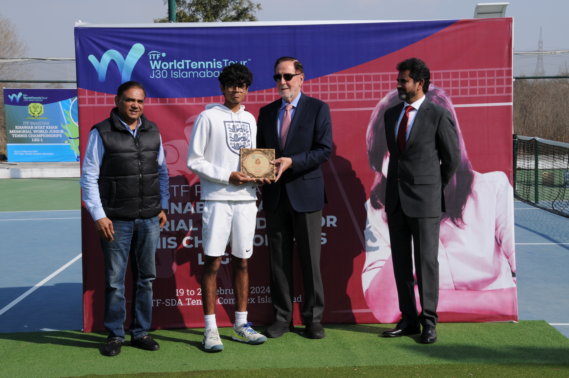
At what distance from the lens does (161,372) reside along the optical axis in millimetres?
3150

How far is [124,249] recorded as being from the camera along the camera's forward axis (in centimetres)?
346

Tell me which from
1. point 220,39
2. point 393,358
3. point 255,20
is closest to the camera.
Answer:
point 393,358

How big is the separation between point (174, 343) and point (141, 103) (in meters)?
1.85

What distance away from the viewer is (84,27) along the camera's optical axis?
12.6ft

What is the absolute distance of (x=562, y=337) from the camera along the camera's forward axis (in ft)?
12.0

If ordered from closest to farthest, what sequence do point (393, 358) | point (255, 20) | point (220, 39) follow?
point (393, 358) < point (220, 39) < point (255, 20)

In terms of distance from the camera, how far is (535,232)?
323 inches

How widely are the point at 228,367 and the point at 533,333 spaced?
2419mm

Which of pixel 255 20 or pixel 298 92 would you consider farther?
pixel 255 20

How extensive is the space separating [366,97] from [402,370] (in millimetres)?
2170

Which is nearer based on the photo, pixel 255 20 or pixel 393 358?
pixel 393 358

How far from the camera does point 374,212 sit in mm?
4086

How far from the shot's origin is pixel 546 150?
675 inches

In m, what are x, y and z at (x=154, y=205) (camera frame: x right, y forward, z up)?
(-0.96, 3.52, -0.12)

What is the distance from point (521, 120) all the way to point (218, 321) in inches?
920

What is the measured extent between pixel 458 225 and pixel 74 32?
11.7 ft

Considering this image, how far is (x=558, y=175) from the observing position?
51.3ft

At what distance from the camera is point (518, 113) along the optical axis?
23.6 metres

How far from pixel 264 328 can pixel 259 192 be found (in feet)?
3.78

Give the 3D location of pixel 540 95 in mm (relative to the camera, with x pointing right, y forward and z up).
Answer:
(12435, 23094, 4514)

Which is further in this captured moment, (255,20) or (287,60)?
(255,20)

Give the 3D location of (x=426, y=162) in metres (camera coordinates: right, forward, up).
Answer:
(1.06, 3.54, 0.20)
